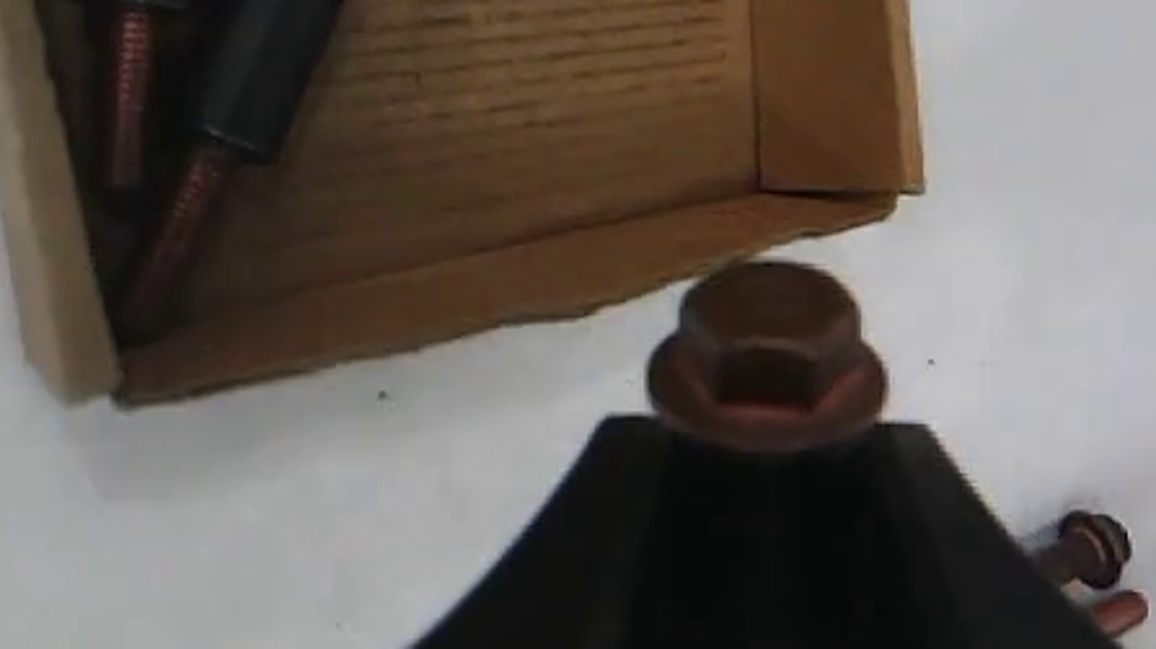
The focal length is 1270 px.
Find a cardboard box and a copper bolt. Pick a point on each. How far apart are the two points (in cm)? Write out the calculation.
Cardboard box: at (614, 76), depth ≈ 25.6 cm
Copper bolt: at (148, 296), depth ≈ 19.5 cm
Offset across the image ≈ 7.4 cm
Depth offset = 25.6 − 19.5 = 6.1 cm
Distance = √(offset across the image² + depth offset²) = √(7.4² + 6.1²) = 9.6 cm
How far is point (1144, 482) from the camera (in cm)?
37.6
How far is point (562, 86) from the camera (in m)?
0.249
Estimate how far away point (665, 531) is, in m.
0.103
